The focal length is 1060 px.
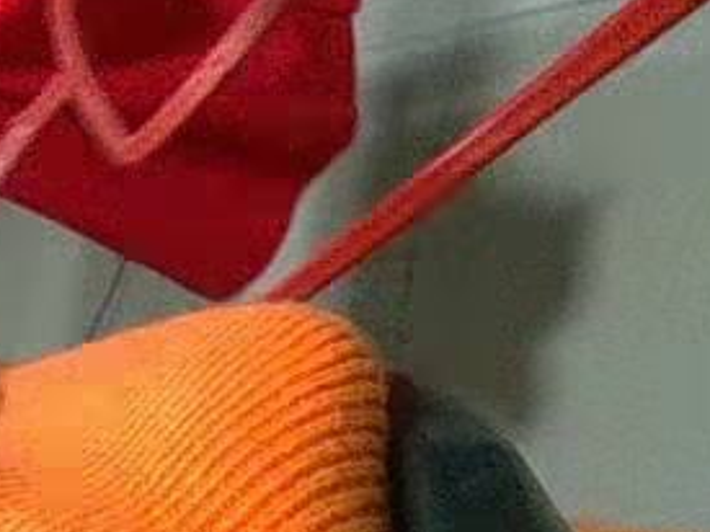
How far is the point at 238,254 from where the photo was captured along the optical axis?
0.634 m

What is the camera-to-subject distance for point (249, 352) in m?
0.078

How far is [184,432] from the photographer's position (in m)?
0.071

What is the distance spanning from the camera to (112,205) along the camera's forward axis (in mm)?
576

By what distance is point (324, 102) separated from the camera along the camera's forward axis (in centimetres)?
65.3

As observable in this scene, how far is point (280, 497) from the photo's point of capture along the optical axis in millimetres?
65

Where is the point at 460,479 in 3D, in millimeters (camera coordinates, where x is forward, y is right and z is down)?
(69, 7, 14)

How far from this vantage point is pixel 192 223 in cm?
61.0

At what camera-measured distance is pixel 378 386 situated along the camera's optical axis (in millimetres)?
77

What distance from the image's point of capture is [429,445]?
0.073 metres
